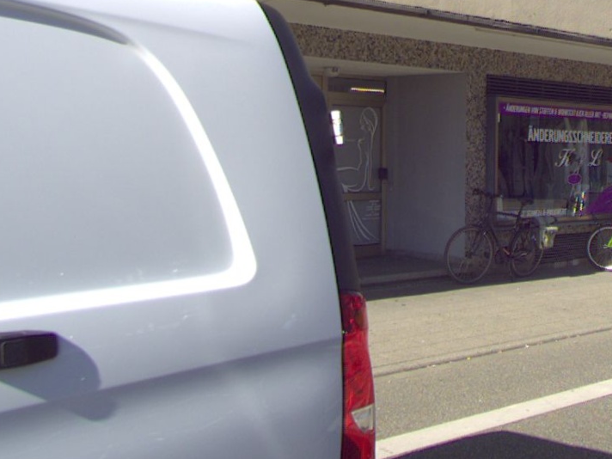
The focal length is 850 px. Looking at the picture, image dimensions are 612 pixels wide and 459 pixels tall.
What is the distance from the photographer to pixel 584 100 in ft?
38.6

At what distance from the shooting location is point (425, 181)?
11.3 m

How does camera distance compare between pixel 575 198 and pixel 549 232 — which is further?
pixel 575 198

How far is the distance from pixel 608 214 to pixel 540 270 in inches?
72.3

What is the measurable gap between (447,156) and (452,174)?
0.24 metres

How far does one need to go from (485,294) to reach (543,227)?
1.66 m

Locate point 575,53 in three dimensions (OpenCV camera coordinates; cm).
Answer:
(393, -240, 1171)

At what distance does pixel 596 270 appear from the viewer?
11.4 meters

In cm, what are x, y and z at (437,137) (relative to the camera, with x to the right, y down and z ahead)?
(181, -116, 1105)

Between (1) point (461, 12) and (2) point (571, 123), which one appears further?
(2) point (571, 123)

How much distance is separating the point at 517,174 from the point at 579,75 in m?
1.68

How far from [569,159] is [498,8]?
236 cm

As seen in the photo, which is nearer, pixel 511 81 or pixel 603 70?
pixel 511 81

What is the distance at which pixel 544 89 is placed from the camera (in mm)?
11533

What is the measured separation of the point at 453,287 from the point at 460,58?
9.13ft

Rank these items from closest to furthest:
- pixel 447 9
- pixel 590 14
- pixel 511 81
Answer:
pixel 447 9
pixel 511 81
pixel 590 14

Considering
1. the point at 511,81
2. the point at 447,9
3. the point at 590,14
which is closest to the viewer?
the point at 447,9

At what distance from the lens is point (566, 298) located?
929 cm

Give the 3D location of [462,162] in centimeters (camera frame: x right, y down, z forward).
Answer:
(210, -82, 1076)

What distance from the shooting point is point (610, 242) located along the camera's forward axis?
38.3 feet

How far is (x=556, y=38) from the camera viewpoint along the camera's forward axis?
33.9 ft

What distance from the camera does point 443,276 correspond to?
1051cm

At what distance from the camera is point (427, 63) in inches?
402
